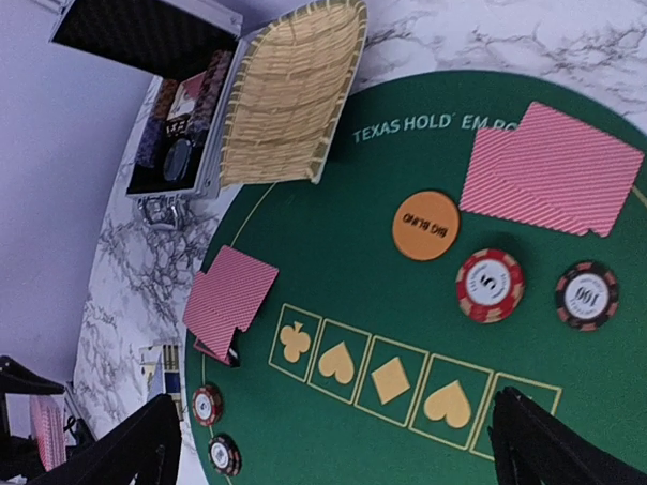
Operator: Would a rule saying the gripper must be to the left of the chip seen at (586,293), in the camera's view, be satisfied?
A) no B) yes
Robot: B)
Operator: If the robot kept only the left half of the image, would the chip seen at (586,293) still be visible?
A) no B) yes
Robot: A)
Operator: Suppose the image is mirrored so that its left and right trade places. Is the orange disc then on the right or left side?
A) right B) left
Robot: B)
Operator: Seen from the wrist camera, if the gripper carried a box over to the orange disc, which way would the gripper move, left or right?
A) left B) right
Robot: B)
